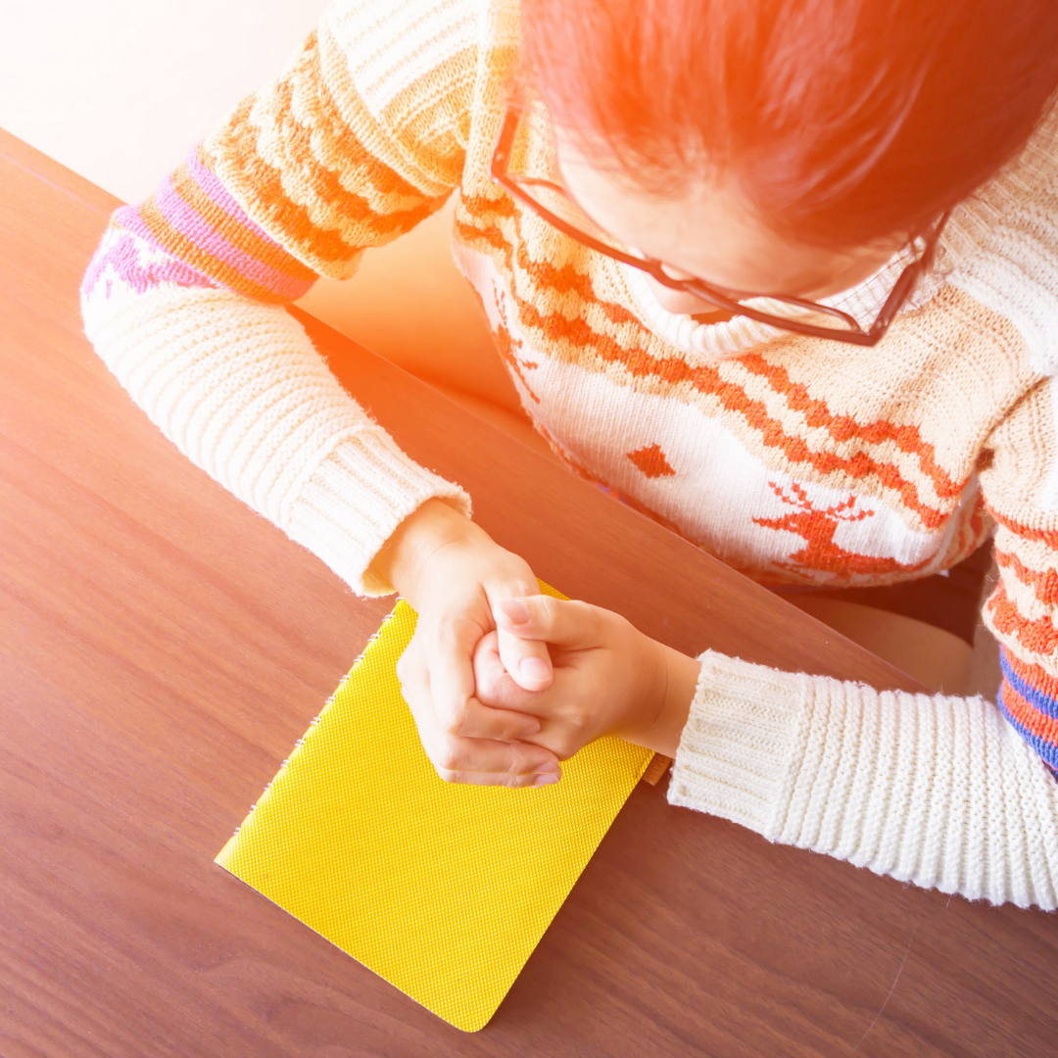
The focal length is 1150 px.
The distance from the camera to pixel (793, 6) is 29.9cm.
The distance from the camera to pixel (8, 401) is 51.2cm.
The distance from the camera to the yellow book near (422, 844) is 47.1cm.
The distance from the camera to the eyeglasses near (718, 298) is 39.6cm.
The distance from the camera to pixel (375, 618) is 50.2cm.
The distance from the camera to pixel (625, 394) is 52.8cm.
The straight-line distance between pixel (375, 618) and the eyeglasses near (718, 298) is 20.8cm.
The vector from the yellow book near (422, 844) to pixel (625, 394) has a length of 21.9cm.
